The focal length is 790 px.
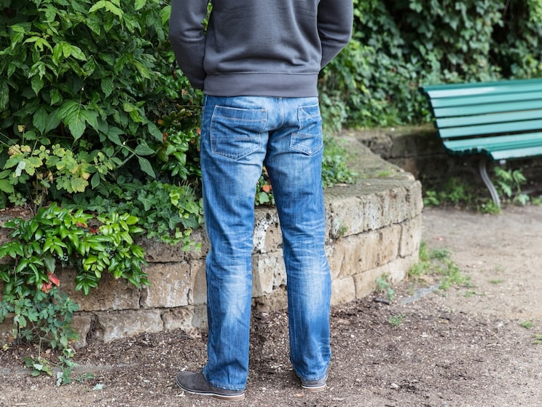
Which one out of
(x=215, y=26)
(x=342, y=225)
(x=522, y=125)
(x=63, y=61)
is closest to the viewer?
(x=215, y=26)

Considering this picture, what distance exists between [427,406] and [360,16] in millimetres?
4388

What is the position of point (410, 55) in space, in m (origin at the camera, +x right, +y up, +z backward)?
(1.30, 1.38, -7.38)

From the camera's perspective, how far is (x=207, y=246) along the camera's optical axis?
12.3ft

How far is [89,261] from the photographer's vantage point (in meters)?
3.45

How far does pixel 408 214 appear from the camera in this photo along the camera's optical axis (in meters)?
4.59

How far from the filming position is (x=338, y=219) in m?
4.11

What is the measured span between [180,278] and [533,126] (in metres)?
4.05

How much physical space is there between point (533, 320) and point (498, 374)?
2.59 ft

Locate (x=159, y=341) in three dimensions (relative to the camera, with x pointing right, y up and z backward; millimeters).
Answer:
(-521, -644, -3721)

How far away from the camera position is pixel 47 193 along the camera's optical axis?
12.6 feet

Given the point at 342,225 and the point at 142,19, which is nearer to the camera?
the point at 142,19

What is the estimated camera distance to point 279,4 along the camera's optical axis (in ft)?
9.32

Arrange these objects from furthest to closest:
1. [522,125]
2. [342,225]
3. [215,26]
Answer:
[522,125]
[342,225]
[215,26]

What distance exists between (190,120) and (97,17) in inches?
33.0

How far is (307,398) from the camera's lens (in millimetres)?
3197

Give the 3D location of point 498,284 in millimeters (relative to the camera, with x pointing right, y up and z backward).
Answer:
(1346, -480, -4668)

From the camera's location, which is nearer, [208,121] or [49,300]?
[208,121]

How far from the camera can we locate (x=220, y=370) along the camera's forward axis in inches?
123

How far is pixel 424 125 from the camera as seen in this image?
7.04 meters

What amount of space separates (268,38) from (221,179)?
541 mm

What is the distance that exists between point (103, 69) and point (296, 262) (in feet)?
4.17

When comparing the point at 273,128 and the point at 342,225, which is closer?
the point at 273,128
